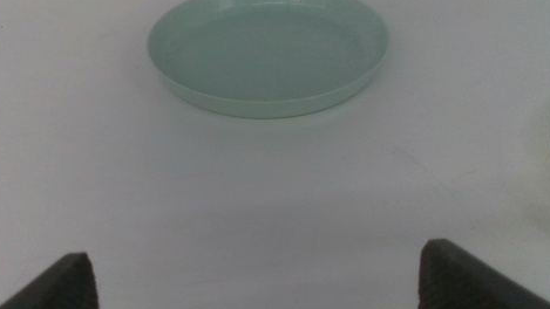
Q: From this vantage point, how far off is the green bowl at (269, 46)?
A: around 43.5 centimeters
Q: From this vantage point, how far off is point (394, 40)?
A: around 44.0 centimeters
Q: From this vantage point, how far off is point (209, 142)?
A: around 34.6 centimeters
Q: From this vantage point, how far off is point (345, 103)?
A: around 37.5 centimeters
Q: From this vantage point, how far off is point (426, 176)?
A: around 31.6 centimeters
